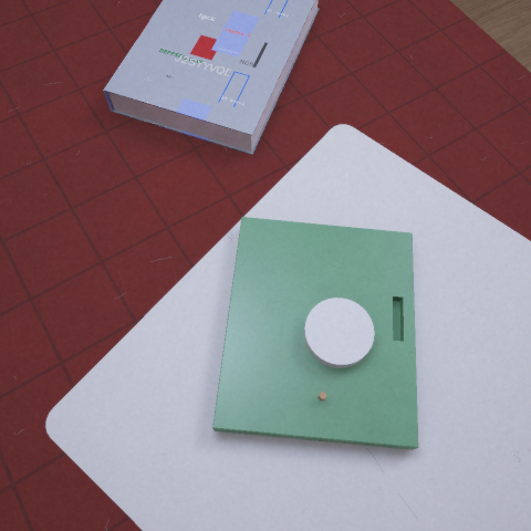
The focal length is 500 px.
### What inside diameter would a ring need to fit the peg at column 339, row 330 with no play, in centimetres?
4.2

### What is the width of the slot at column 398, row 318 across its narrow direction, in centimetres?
0.7

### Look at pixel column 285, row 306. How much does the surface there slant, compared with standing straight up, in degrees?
90

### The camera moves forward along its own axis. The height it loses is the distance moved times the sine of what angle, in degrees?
65

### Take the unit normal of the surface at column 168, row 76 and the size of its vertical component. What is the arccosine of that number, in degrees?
0

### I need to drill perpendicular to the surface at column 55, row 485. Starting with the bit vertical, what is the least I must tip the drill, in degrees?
0

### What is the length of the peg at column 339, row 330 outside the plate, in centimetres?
0.9

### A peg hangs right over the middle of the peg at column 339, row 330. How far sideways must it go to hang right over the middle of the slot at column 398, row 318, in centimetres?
4.1

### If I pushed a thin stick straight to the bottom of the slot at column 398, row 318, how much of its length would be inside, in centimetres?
0.8

